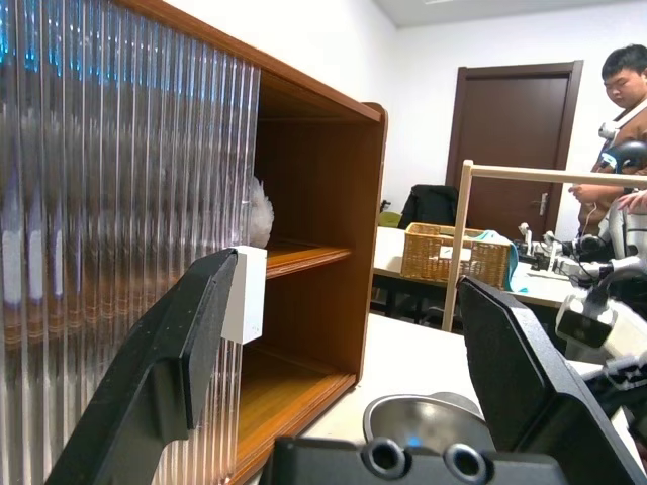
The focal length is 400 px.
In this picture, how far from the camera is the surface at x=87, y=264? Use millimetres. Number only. 176
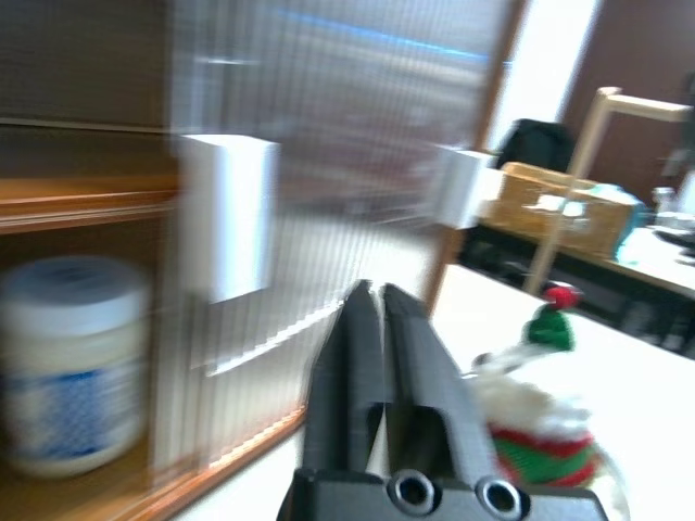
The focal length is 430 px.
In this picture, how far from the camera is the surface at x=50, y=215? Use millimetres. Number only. 136
